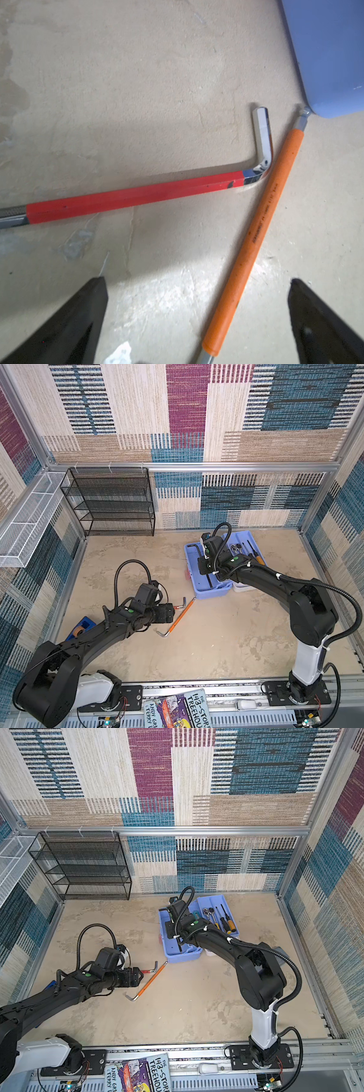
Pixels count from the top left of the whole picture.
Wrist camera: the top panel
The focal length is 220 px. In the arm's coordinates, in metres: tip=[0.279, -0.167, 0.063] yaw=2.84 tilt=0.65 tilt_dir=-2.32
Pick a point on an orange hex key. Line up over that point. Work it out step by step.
Orange hex key: pixel (264, 221)
Spot straight below the gripper: (169, 260)
Error right in the picture ≈ 0.065 m
Error up in the picture ≈ 0.021 m
Picture right, in the arm's axes = (cos(yaw), sin(yaw)) = (cos(2.84), sin(2.84)) = (-0.955, 0.297)
Picture up, in the arm's axes = (-sin(yaw), cos(yaw)) = (-0.297, -0.955)
Move = error right × picture right + error up × picture up = 0.065 × (-0.955, 0.297) + 0.021 × (-0.297, -0.955) = (-0.068, -0.001) m
Target = tip + move = (0.279, -0.167) + (-0.068, -0.001) = (0.211, -0.168) m
Distance to move = √((-0.068)² + (-0.001)²) = 0.068 m
Already lined up (within 0.02 m)? 0.068 ≥ 0.02, so no
